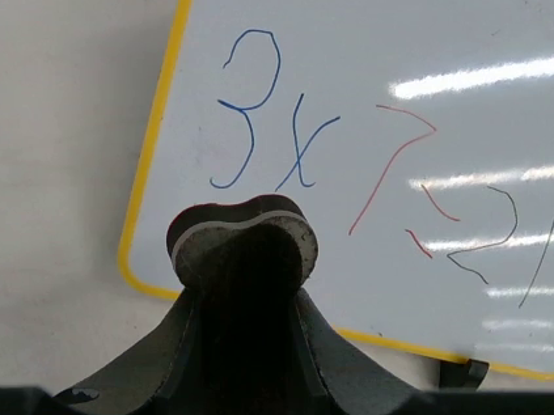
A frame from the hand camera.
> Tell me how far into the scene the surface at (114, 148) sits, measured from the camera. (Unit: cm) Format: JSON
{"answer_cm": 31.8}
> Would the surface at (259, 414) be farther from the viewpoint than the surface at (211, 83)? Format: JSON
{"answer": false}
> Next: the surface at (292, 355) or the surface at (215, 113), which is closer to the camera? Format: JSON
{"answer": "surface at (292, 355)"}
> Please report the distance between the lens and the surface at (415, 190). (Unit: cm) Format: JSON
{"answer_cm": 27.4}
